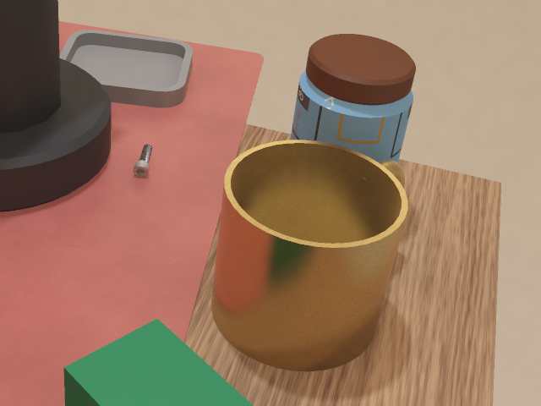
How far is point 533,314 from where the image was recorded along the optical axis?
6.064ft

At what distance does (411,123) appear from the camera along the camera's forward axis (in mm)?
2463

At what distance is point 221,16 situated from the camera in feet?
9.545

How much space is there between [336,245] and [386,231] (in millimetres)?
27

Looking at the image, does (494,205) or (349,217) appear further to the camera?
(494,205)

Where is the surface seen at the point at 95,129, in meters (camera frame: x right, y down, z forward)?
(-0.102, -0.043, 0.500)

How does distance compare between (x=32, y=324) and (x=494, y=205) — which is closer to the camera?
(x=32, y=324)

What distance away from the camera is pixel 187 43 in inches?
26.82

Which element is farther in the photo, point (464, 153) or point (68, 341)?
point (464, 153)

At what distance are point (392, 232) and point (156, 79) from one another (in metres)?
0.294

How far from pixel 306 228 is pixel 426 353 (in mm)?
92

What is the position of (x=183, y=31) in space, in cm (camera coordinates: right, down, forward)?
(-28.3, -55.3, 277.8)

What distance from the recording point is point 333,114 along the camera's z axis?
0.458 m

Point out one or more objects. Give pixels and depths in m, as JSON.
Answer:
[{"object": "mug", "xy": [300, 280], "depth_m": 0.379}, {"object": "tray", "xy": [133, 66], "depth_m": 0.633}]

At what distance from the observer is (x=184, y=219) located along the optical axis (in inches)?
19.51

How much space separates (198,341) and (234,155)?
0.169 metres

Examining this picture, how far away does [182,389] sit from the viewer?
0.322 meters

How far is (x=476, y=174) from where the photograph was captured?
89.82 inches
